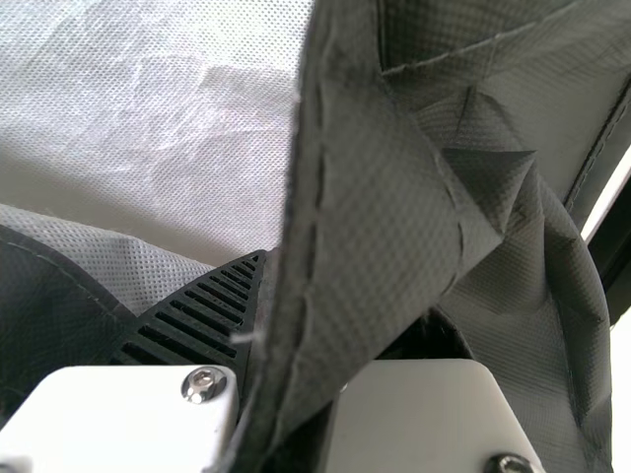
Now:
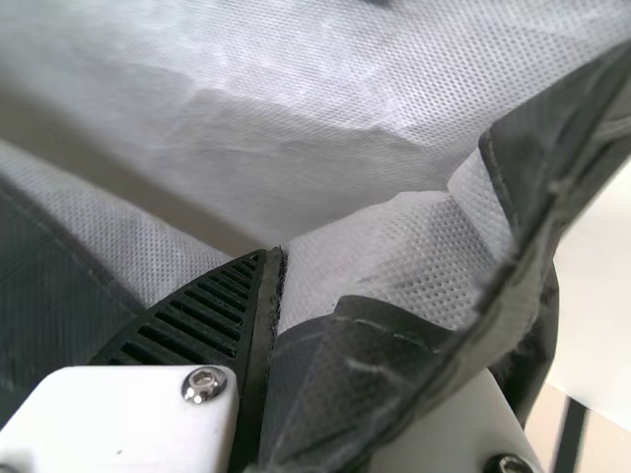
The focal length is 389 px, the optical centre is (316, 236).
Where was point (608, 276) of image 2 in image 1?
out of view
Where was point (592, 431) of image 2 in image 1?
out of view
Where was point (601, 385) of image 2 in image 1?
out of view
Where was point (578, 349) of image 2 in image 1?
out of view
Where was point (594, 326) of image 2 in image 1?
out of view
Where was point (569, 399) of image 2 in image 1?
out of view
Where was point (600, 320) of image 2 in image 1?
out of view
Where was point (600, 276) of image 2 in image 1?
out of view
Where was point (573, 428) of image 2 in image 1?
out of view
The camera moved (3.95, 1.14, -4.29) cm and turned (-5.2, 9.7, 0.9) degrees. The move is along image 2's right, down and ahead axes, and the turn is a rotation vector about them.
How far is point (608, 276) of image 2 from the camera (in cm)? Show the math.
In image 1: out of view, so can't triangulate
Estimated depth ≈ 27.9 cm
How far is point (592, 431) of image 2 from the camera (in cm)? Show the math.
In image 1: out of view, so can't triangulate
Estimated depth ≈ 35.5 cm
